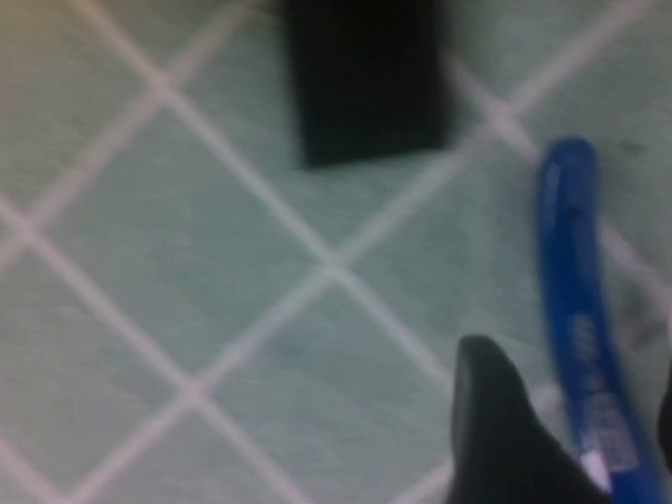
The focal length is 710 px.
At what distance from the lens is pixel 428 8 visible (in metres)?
0.137

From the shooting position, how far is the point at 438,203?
14.6 centimetres

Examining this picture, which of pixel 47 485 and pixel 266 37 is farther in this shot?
pixel 47 485

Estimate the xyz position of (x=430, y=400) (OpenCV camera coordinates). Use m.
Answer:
(0.021, 0.032, 0.155)

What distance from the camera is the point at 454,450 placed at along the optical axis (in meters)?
0.155

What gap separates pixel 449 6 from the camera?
137mm

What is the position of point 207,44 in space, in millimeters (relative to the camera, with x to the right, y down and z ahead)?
(-25, -41, 140)

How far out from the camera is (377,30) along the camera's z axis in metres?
0.138

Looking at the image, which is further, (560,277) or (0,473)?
(0,473)

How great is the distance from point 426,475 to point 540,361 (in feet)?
0.118

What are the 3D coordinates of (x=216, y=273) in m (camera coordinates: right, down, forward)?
(-0.025, 0.005, 0.150)

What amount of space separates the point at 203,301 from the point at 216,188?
0.082 feet

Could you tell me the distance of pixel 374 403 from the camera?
6.11 inches

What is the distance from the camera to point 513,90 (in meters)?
0.139

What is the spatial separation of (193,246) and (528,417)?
83 millimetres

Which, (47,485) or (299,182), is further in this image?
(47,485)

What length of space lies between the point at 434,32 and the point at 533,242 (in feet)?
0.154

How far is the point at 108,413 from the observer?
0.530 ft

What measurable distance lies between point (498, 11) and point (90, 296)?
0.103 m

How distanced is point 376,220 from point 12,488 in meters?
0.108

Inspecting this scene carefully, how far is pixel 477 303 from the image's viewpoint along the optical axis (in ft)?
0.494
